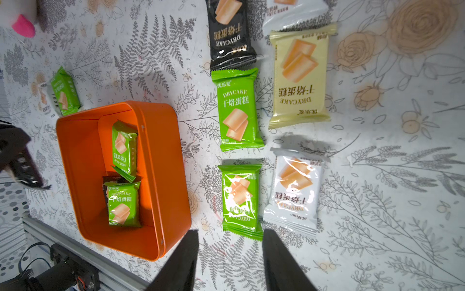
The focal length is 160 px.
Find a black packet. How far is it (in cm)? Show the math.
Location: (233, 53)
Edge pixels: (209, 35), (248, 32)
Apparent size = √((248 - 209)² + (35 - 32)²) = 39 px
True size ≈ 4.1 cm
Depth = focal length × true size / apparent size = 160 × 4.1 / 39 = 16.8 cm
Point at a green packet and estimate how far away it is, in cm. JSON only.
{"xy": [233, 81], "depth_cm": 16.9}
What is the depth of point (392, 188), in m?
0.14
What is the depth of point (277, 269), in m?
0.07
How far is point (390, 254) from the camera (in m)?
0.15
